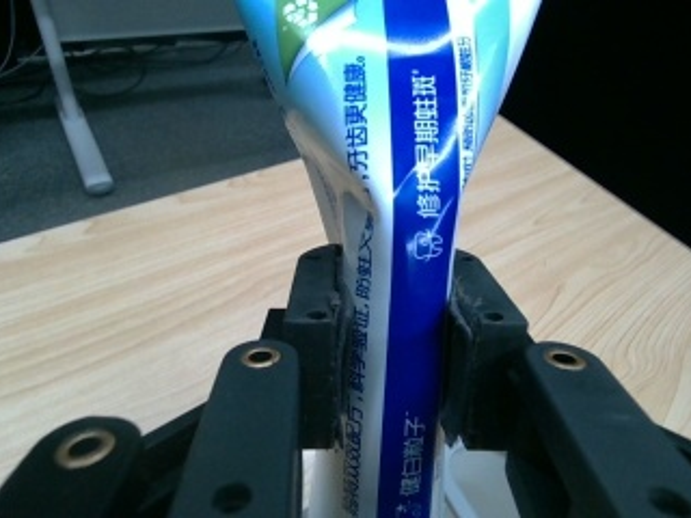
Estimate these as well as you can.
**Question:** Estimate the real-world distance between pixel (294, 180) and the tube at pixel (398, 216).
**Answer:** My estimate is 14 in.

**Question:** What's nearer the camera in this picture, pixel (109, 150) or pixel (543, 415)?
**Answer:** Pixel (543, 415), it seems.

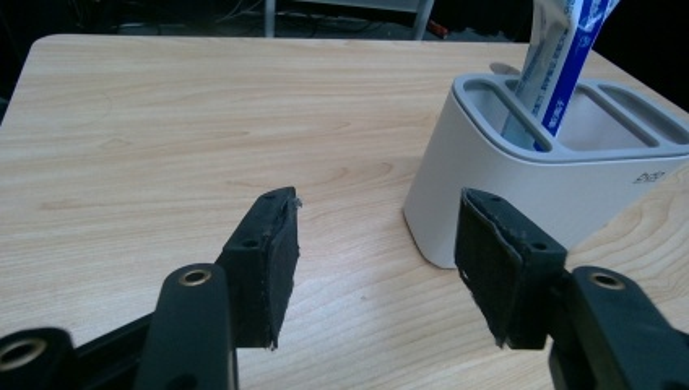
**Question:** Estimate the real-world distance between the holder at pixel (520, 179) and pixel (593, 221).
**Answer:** My estimate is 4 in.

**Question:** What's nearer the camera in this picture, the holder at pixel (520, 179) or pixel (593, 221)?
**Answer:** The holder at pixel (520, 179), it seems.

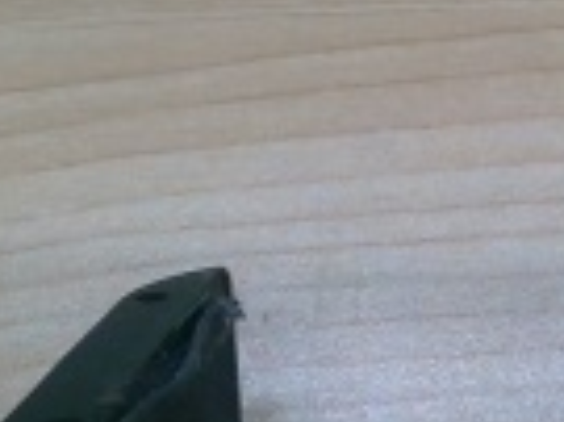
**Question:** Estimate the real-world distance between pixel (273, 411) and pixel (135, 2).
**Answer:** My estimate is 3 in.

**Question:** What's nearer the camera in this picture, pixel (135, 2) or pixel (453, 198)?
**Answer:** Pixel (453, 198), it seems.

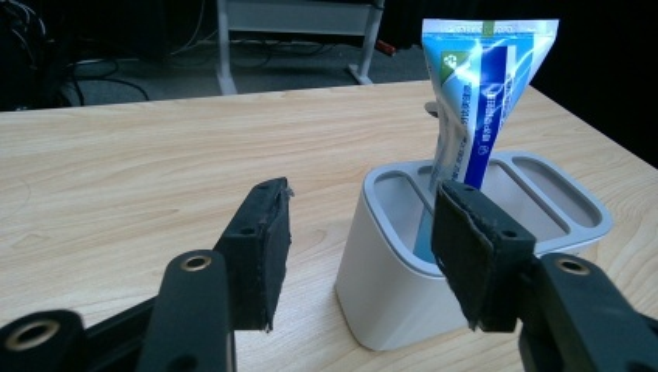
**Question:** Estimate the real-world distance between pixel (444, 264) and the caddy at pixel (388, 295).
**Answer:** My estimate is 4 in.

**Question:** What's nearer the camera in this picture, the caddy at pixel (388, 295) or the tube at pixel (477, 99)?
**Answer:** The tube, it seems.

